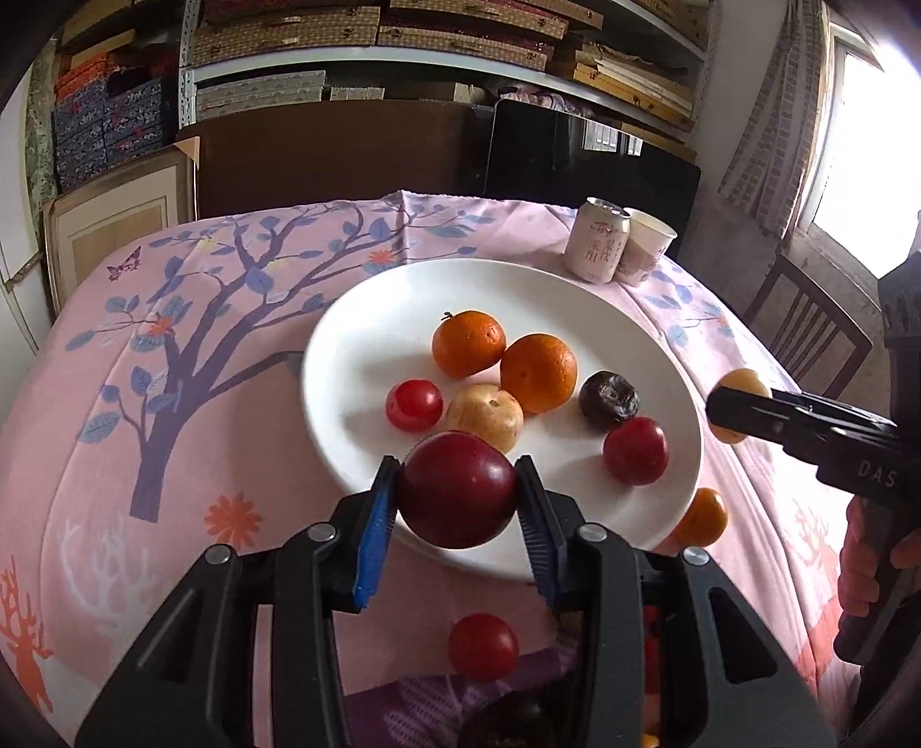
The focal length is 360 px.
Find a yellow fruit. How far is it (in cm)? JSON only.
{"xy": [485, 415], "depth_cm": 16.9}
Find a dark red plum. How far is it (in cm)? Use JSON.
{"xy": [457, 497], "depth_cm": 9.9}
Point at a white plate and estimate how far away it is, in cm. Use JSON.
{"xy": [368, 321], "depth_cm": 23.4}
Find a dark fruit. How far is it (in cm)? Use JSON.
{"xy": [608, 399], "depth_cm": 20.5}
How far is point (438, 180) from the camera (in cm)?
95.1
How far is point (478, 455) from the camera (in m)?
0.106
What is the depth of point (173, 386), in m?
0.190
